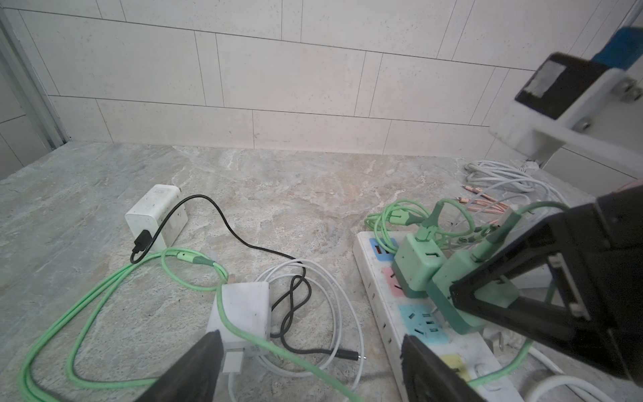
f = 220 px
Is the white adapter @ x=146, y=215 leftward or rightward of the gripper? left
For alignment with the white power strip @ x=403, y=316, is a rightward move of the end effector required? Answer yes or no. yes
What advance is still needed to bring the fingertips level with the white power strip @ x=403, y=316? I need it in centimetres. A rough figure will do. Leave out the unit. 8
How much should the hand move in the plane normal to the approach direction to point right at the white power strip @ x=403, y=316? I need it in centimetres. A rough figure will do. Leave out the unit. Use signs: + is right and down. (9, 8)
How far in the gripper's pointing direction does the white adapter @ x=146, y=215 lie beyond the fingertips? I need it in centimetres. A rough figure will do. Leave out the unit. 15
